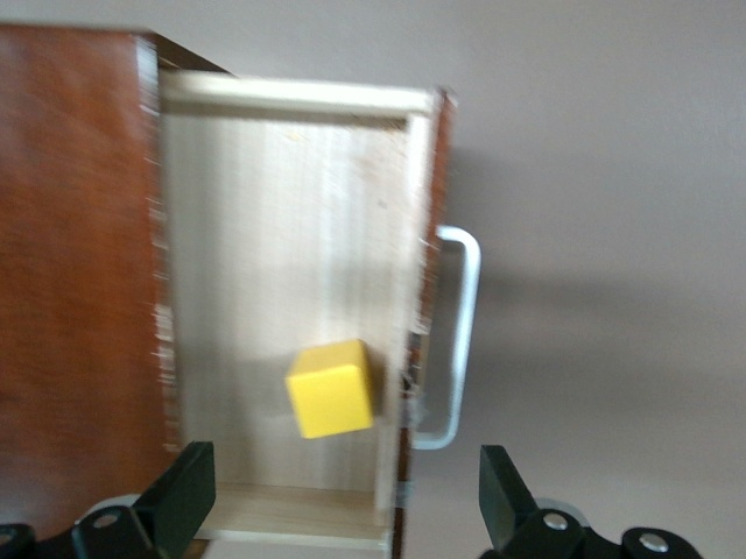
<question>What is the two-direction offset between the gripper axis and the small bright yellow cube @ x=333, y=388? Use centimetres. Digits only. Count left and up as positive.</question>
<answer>1.9, -2.1</answer>
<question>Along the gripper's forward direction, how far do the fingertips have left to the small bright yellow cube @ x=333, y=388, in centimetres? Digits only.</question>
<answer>14.3</answer>
